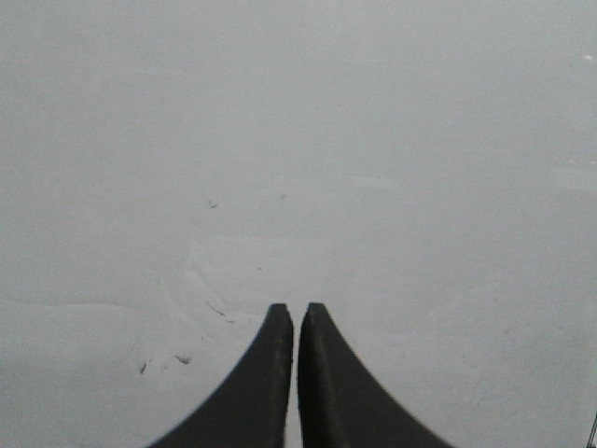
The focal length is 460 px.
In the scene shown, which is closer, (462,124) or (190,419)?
(190,419)

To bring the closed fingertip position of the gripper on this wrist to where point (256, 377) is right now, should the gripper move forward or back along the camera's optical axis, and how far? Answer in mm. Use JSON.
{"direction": "back", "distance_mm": 37}

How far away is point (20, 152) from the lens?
17.6 cm

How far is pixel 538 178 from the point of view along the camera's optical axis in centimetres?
24.3

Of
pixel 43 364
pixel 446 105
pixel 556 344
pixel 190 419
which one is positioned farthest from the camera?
pixel 556 344

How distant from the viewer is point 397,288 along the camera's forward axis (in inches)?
9.21

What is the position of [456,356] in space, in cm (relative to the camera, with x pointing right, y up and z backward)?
(8.6, -8.3, -25.4)

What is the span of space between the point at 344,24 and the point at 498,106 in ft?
0.289

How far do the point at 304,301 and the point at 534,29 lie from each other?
0.171 m

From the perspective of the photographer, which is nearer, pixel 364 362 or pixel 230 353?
pixel 230 353

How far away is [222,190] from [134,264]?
4.8cm

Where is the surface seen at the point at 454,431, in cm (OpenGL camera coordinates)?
(9.0, -13.0, -26.8)

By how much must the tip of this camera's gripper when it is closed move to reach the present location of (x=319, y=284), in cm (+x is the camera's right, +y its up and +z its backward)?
(1.0, -0.5, -10.5)

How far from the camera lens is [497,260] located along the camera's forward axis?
0.812 ft

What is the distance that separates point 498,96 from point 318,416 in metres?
0.198

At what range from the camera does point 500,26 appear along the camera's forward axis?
21.8 centimetres

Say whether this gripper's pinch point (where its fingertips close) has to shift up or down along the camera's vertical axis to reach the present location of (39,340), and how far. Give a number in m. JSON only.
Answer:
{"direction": "down", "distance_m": 0.022}

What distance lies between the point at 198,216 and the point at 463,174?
13.1cm

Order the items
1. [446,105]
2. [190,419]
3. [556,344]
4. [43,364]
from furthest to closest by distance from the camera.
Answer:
[556,344]
[446,105]
[43,364]
[190,419]

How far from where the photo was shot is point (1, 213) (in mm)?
178

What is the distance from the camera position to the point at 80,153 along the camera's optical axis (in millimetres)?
182

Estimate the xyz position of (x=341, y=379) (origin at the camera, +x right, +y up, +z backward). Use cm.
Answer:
(0.7, -3.0, -8.0)

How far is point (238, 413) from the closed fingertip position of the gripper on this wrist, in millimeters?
49

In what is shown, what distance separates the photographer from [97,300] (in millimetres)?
194

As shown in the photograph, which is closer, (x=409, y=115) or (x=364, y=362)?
(x=409, y=115)

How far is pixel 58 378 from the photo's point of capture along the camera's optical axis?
196mm

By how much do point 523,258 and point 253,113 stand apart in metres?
0.167
